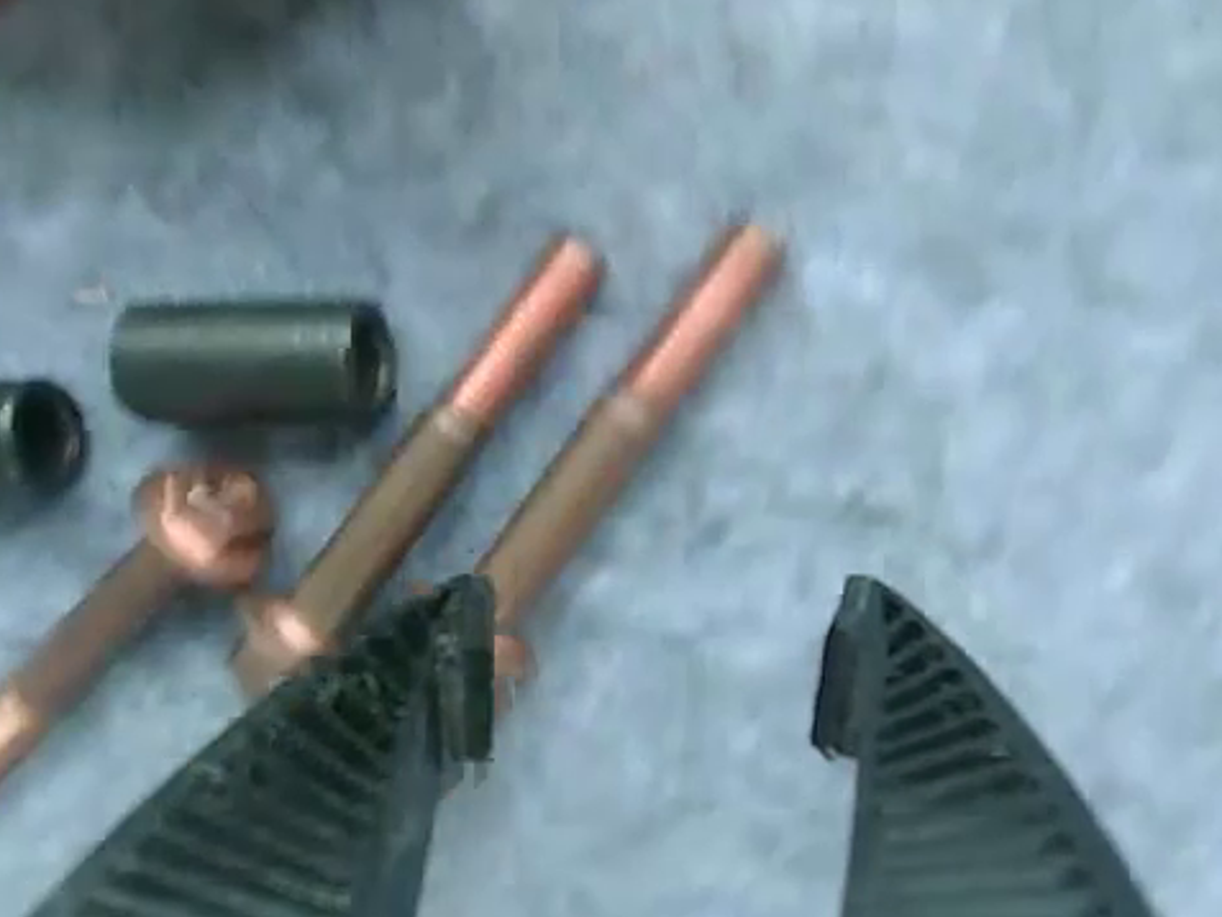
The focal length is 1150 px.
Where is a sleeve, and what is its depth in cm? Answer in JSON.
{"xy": [252, 362], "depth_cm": 14.8}
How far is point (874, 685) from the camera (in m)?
0.107
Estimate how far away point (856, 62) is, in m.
0.148
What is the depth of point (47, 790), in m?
0.175
